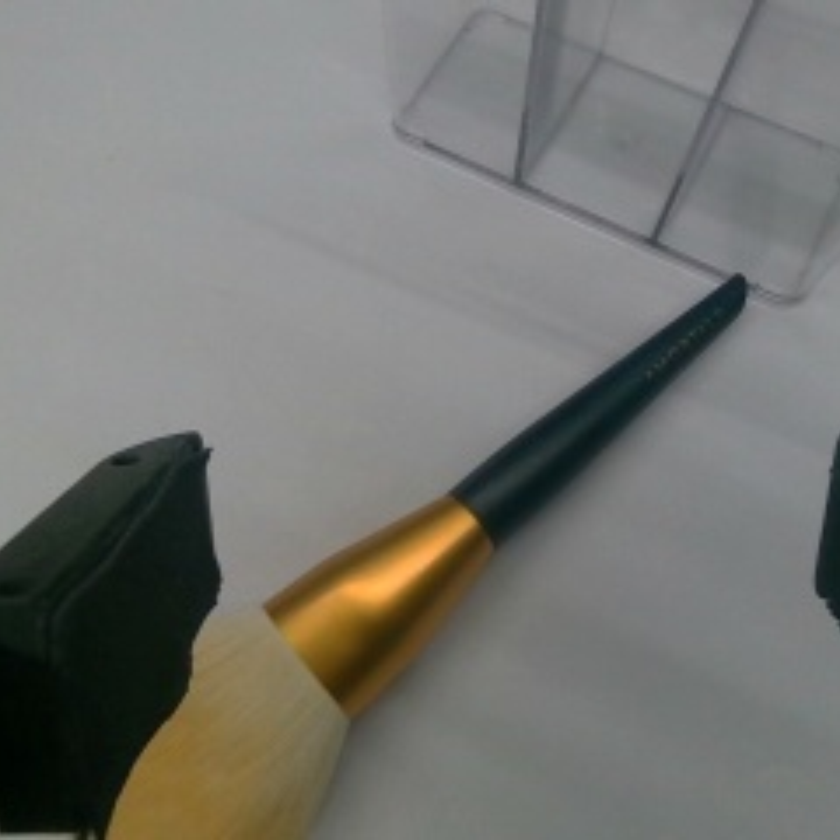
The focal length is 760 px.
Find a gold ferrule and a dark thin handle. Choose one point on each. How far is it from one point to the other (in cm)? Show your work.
Gold ferrule: at (358, 614), depth ≈ 15.4 cm
Dark thin handle: at (526, 470), depth ≈ 17.3 cm
Gap across the image ≈ 4.5 cm
Depth gap = 17.3 - 15.4 = 1.9 cm
Total distance = √(gap across the image² + depth gap²) = √(4.5² + 1.9²) = 4.9 cm
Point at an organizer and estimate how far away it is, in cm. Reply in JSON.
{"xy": [722, 127], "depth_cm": 16.2}
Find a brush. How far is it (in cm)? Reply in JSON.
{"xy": [302, 659], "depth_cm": 14.9}
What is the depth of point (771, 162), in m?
0.165
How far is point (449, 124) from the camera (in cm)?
22.0
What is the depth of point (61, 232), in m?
0.213
